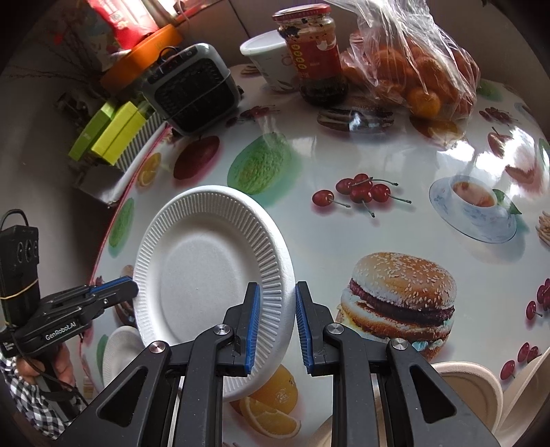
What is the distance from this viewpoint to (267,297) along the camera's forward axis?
128 mm

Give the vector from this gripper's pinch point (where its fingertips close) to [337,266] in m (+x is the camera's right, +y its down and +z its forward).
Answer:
(0.047, -0.012, 0.028)

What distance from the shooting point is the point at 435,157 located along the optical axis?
0.513ft

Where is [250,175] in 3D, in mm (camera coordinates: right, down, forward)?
(-26, -64, 224)

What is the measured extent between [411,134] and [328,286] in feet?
0.60

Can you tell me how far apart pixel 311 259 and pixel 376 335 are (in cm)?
7.9

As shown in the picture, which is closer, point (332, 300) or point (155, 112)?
point (332, 300)

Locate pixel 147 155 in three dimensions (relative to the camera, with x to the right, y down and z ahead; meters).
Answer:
(-0.261, -0.160, 0.359)

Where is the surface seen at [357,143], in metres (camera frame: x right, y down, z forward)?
(0.086, -0.093, 0.193)

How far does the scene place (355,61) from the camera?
190 mm

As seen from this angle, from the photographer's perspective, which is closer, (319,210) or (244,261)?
(244,261)

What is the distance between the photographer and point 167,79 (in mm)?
195

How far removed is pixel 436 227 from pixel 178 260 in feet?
0.73

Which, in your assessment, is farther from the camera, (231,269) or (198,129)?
(198,129)

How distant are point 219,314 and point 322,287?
8.0 centimetres

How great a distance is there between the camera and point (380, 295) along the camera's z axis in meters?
0.14

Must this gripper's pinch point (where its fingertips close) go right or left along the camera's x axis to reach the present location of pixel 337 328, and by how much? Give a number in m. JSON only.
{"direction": "right", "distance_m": 0.024}

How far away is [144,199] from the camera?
292 mm

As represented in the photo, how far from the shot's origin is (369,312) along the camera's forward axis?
13.5cm

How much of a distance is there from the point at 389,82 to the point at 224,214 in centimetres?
23.4

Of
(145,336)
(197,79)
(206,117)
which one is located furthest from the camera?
(206,117)

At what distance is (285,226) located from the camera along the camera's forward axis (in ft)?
0.61

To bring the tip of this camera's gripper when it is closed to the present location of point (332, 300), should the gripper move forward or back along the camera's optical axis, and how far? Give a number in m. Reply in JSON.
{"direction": "forward", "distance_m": 0.019}

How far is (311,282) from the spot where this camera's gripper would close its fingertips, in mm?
41

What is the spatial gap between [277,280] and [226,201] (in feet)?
0.24

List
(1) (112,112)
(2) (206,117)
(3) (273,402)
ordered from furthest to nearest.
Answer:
(1) (112,112) → (2) (206,117) → (3) (273,402)

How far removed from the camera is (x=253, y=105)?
28.5 cm
